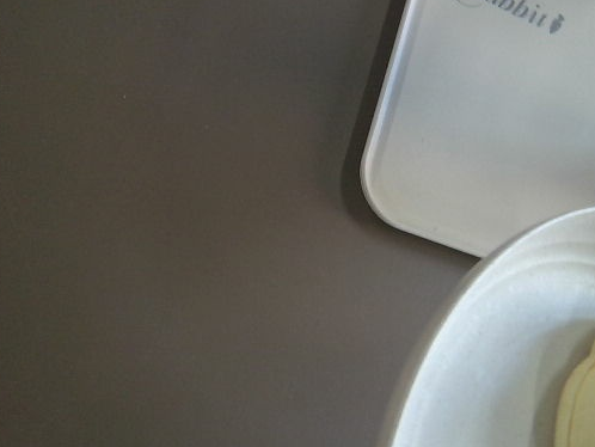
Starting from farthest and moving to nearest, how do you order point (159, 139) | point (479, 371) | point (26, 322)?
point (159, 139), point (26, 322), point (479, 371)

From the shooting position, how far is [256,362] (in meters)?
0.345

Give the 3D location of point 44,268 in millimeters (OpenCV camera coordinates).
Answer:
(-143, 26, 322)

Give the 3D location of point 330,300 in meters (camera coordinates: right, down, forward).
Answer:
(0.021, 0.050, 0.359)

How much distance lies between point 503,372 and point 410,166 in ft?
0.698

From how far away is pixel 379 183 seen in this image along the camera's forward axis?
0.371 meters

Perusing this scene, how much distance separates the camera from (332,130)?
0.370 m

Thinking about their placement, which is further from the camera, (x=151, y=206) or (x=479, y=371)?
(x=151, y=206)

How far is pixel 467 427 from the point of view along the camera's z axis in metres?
0.177

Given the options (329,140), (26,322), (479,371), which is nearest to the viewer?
(479,371)

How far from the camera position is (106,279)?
329 millimetres

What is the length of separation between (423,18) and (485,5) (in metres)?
0.053

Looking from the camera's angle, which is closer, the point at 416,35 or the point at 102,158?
the point at 102,158

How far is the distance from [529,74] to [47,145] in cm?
33.3

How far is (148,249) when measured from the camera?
33.6cm

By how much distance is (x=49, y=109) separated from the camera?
33.0 cm

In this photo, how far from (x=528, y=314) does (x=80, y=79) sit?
0.278 metres

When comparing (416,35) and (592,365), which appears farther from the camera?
(416,35)

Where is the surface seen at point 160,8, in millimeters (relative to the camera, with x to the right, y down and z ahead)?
(-84, -131, 350)

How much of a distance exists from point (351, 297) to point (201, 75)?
6.68 inches

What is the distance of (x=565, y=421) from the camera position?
192mm

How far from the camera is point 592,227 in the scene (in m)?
0.198

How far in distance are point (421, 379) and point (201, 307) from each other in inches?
7.70
